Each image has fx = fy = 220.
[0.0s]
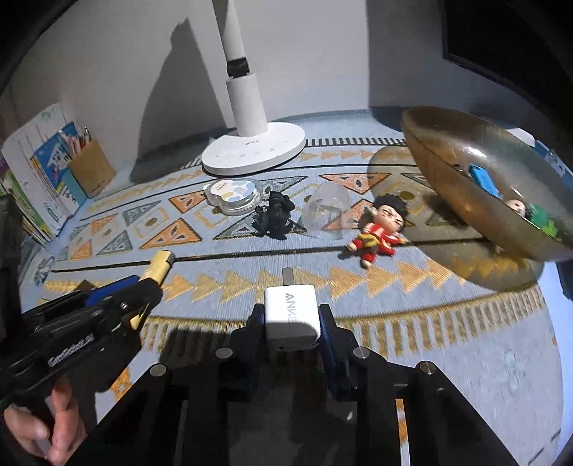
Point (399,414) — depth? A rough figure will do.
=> 88 millimetres
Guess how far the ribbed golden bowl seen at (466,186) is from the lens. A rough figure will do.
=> 108 millimetres
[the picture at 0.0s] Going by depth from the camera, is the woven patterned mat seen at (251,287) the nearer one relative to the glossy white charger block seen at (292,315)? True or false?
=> false
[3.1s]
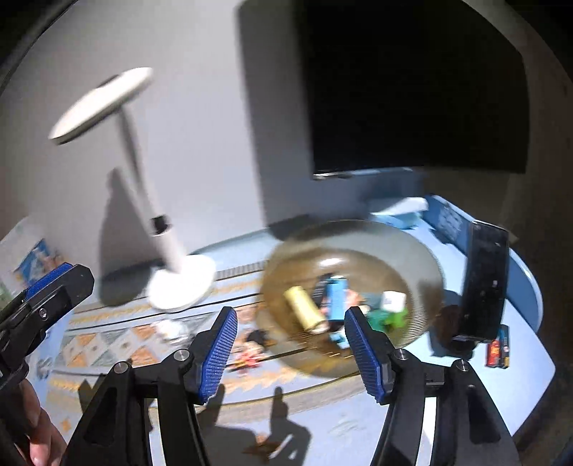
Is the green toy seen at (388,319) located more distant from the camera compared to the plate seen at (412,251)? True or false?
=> false
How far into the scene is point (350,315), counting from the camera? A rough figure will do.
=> 108 millimetres
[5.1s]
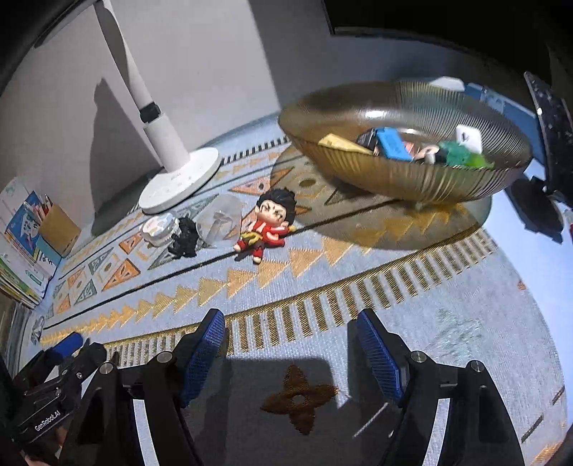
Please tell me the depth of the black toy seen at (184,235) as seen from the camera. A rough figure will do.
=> 199 millimetres
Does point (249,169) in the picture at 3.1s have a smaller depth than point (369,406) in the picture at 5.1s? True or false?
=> false
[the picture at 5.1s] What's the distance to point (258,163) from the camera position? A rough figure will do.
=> 282 millimetres
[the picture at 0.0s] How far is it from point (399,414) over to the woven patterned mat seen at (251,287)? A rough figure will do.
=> 133 millimetres
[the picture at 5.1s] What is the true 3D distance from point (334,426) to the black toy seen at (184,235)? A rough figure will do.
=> 200 millimetres
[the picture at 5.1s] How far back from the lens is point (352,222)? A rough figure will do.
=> 176 millimetres
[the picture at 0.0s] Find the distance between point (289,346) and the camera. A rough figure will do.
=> 105 millimetres
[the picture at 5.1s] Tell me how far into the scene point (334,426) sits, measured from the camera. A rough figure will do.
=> 91 millimetres
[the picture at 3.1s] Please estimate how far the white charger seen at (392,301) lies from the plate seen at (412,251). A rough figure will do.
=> 126 millimetres
